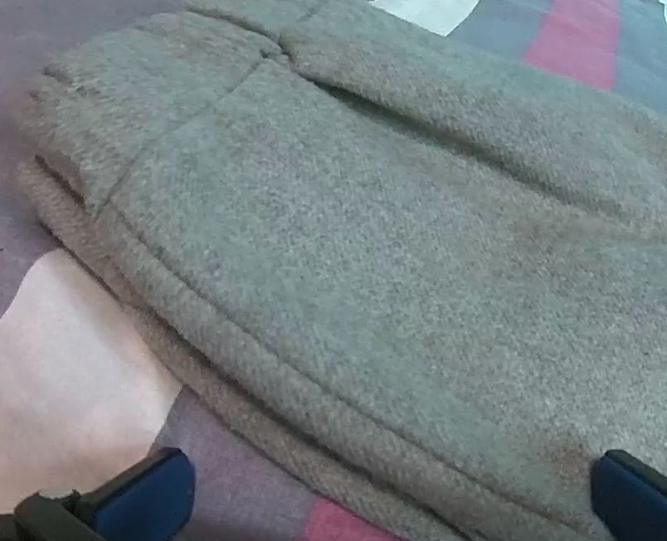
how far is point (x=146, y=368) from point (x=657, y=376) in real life I get 12.5 cm.
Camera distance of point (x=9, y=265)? It's 15.4 cm away.
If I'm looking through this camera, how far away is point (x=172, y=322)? About 12.9 cm.
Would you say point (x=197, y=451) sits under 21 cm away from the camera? Yep.
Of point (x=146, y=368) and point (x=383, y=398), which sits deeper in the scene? Looks like point (x=146, y=368).
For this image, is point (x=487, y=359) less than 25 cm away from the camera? Yep.
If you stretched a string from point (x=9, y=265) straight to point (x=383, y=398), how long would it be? approx 10.9 cm
